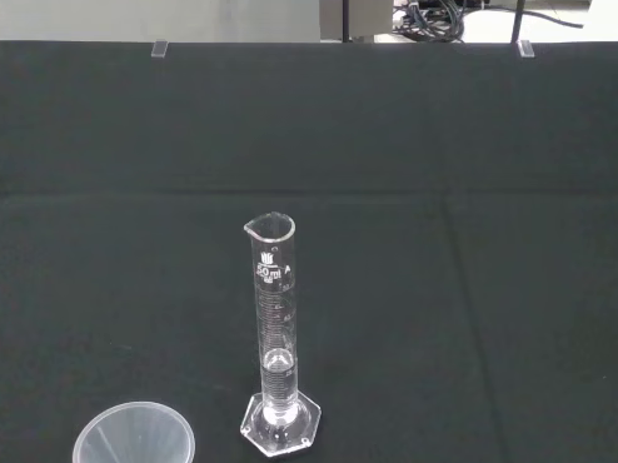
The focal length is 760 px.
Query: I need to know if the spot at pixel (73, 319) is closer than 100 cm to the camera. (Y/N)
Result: Y.
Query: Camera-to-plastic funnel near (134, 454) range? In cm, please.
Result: 44.8 cm.
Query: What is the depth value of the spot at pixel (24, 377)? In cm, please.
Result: 62.2 cm.
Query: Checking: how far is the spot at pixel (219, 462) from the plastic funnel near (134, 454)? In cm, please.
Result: 12.5 cm.
